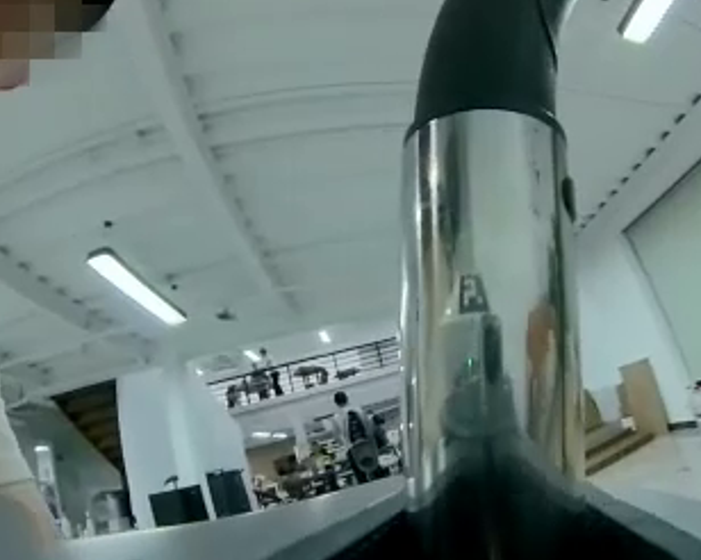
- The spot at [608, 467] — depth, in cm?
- 256.1 centimetres
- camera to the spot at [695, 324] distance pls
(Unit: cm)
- 232.6 centimetres
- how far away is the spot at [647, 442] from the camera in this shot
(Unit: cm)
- 265.6 centimetres
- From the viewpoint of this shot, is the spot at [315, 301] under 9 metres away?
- yes
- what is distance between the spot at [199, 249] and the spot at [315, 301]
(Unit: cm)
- 152.2 centimetres
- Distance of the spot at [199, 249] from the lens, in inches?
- 117.6 inches
